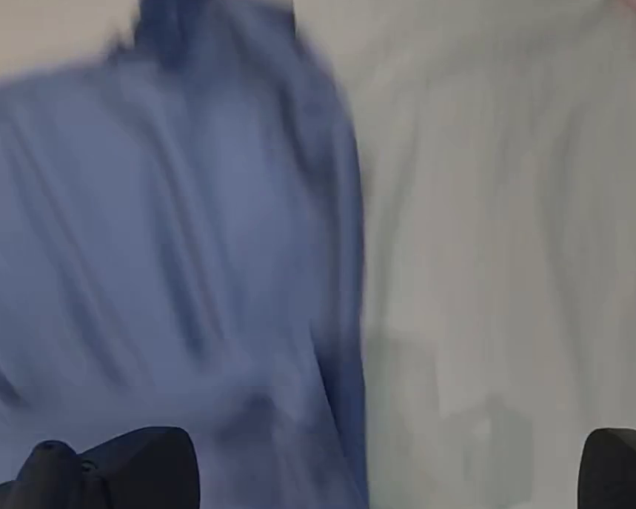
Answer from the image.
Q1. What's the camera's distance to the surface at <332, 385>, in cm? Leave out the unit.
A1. 20.7

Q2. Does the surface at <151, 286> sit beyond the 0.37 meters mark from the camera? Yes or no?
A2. no

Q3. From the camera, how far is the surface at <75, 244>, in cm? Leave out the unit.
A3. 25.8

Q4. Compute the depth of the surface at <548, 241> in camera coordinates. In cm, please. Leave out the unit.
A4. 24.5

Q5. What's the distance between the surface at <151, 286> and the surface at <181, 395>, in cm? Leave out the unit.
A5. 6.8

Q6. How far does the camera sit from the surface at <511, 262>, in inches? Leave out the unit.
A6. 9.4

